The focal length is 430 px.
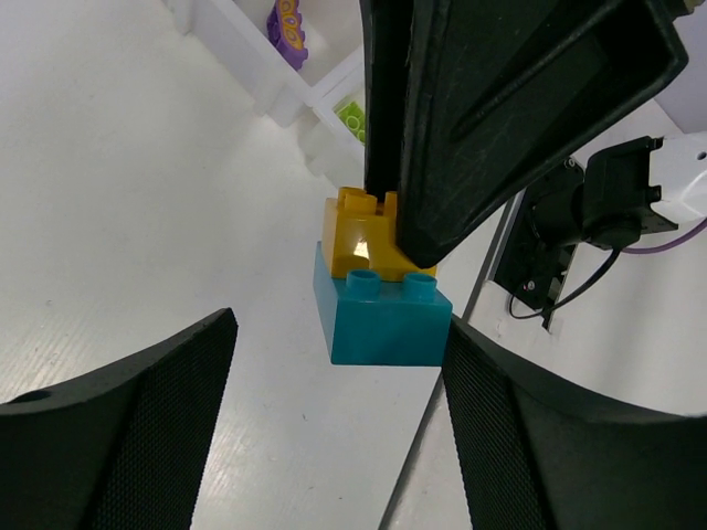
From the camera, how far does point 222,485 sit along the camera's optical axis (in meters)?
0.331

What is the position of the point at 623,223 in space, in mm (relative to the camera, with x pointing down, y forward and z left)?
(-39, 376, -238)

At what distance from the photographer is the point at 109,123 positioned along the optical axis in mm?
328

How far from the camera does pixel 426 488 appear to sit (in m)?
0.401

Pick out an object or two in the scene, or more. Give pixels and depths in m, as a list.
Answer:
- purple brick (289,24): 0.363 m
- teal brick (381,315): 0.107 m

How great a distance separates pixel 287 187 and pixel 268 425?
0.664ft

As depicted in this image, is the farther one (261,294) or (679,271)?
(679,271)

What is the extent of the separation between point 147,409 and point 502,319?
42.7 cm

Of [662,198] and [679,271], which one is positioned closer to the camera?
[662,198]

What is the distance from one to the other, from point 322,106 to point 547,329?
363 mm

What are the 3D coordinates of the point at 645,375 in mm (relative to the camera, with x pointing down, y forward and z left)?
(143, 564, -388)

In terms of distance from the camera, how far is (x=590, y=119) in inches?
4.10

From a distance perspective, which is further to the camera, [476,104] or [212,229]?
[212,229]

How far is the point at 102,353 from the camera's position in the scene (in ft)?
1.011

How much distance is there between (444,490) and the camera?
409mm

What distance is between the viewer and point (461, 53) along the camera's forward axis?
0.317 feet

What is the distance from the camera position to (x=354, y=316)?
0.347 ft

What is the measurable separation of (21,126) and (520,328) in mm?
484
